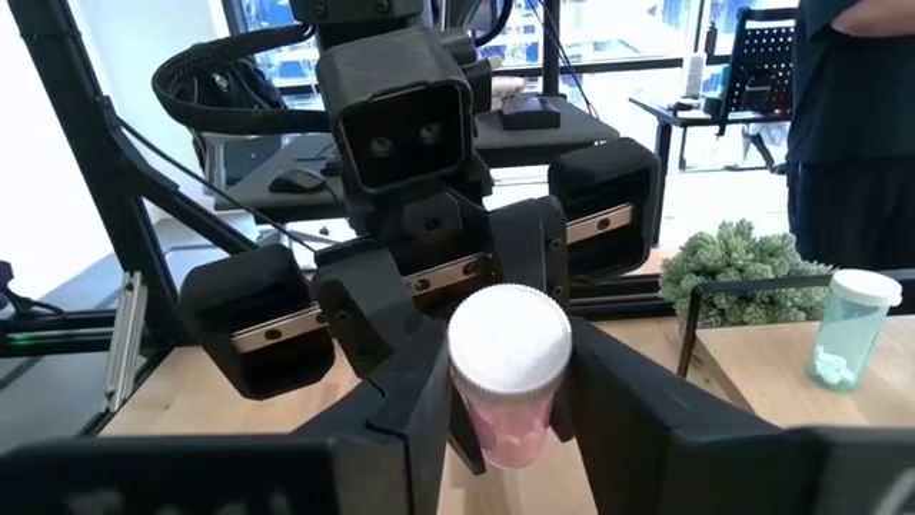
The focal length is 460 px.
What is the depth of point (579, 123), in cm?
92.8
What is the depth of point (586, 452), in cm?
8.7
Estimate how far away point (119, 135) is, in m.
0.468
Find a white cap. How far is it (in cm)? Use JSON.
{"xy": [509, 329], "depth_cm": 9.7}
